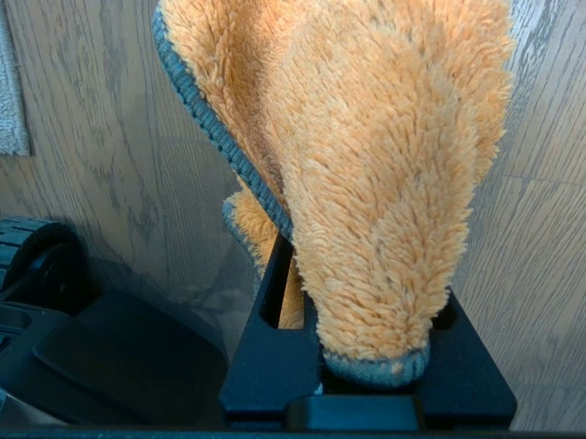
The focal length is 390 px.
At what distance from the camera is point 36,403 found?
301 millimetres

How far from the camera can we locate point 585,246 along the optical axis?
0.404 metres

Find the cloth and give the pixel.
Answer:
(372, 159)

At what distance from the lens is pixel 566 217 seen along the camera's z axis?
1.289ft

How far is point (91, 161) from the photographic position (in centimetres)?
45.2

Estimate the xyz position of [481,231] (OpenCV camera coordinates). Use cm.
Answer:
(20.3, 1.3, 41.0)

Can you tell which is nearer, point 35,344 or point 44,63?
point 35,344

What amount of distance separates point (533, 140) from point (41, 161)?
1.739 ft

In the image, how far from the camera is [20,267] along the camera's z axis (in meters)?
0.410

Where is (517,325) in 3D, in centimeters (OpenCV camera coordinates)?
(27.4, 12.9, 45.8)

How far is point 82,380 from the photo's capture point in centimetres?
34.2

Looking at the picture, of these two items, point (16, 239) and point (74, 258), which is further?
point (74, 258)

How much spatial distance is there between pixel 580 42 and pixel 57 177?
1.820 ft

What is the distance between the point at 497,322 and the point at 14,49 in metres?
0.610

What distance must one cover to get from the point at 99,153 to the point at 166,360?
245mm

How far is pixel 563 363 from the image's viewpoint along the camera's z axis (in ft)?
1.567

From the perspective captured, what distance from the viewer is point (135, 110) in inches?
16.50
